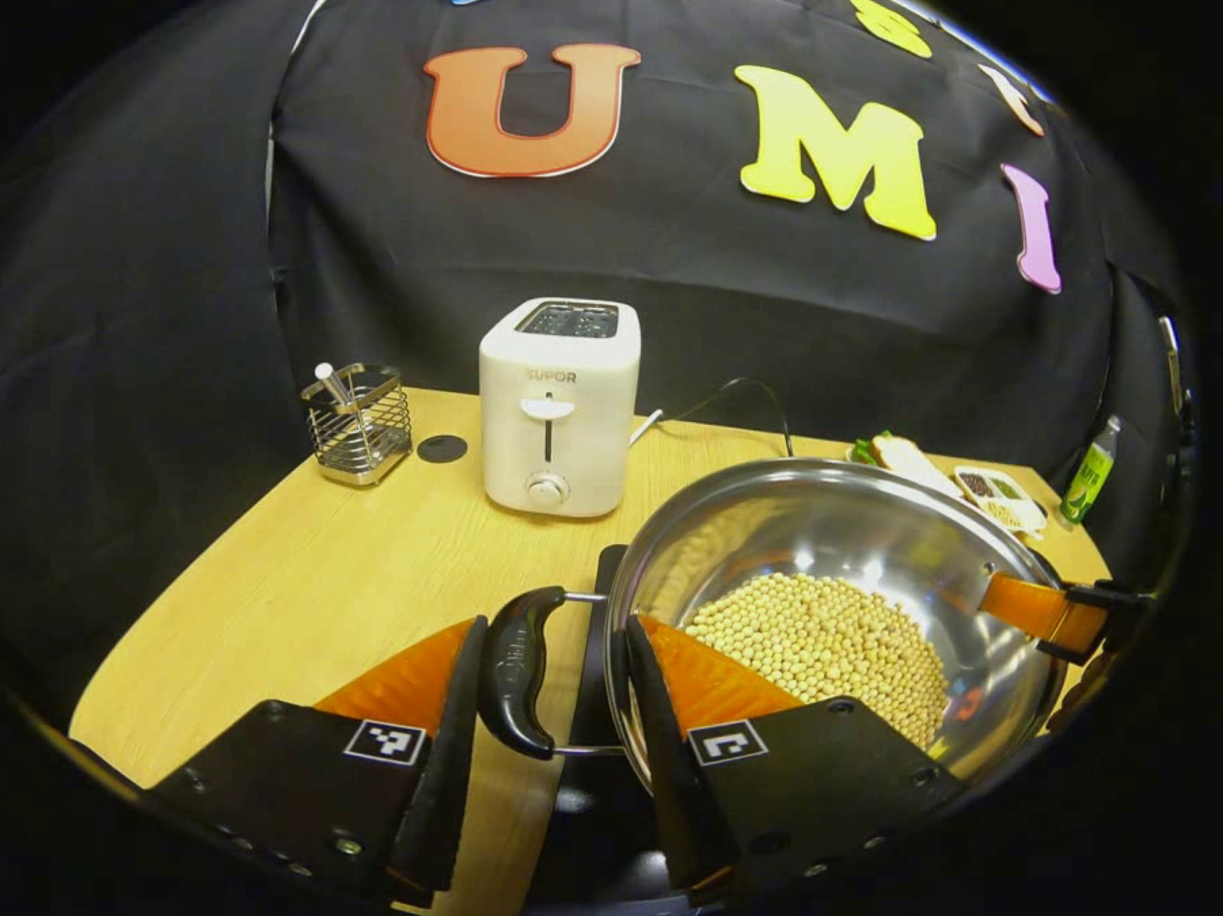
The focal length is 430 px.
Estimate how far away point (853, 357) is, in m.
0.555
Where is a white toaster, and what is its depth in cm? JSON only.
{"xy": [562, 345], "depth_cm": 29.9}
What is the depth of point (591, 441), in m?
0.315
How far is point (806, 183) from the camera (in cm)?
45.4
